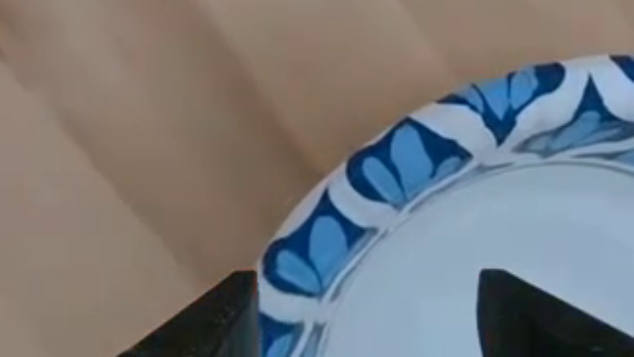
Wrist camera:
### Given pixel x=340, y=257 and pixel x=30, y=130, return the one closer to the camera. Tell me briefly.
Pixel x=340, y=257, I think.

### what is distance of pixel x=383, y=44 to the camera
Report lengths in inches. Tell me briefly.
Around 6.8 inches.

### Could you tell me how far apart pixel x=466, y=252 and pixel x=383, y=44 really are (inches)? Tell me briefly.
Around 2.5 inches.

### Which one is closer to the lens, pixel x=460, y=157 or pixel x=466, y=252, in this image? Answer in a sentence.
It looks like pixel x=460, y=157 is nearer.

